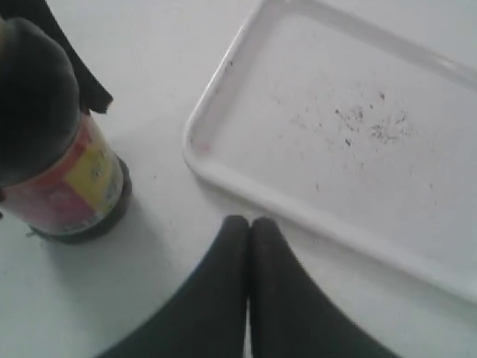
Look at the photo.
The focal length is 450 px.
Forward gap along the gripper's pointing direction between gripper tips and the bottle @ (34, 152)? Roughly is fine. 5 cm
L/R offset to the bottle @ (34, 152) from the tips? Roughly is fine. left: 8 cm
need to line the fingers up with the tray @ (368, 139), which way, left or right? right
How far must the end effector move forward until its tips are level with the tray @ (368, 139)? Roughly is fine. 24 cm
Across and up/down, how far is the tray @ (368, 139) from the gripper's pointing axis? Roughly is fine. right: 10 cm, down: 6 cm
